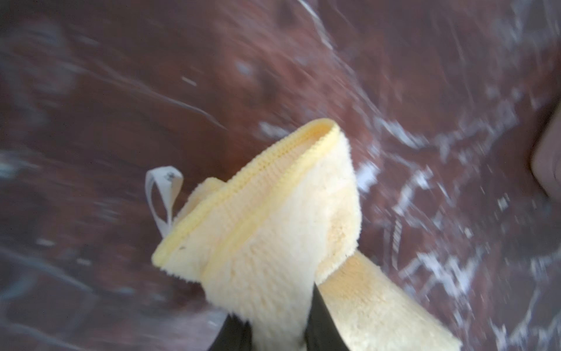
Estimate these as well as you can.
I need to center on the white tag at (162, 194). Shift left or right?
Left, as far as I can tell.

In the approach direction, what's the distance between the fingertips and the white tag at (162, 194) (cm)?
Something like 1.8 cm.

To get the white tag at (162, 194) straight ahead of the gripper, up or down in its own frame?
It's up.

